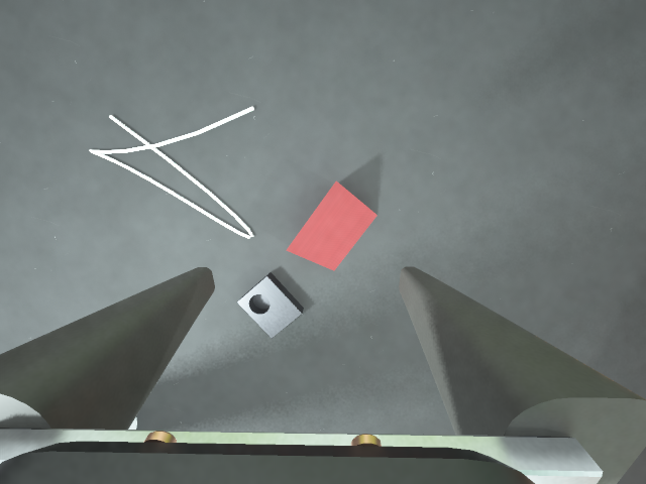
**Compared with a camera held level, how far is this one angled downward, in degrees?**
80

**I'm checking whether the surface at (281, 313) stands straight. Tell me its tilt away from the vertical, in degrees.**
90

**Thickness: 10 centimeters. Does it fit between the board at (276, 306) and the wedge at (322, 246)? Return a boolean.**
false

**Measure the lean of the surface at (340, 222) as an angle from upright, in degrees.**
50

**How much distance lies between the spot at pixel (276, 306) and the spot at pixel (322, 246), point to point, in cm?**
10

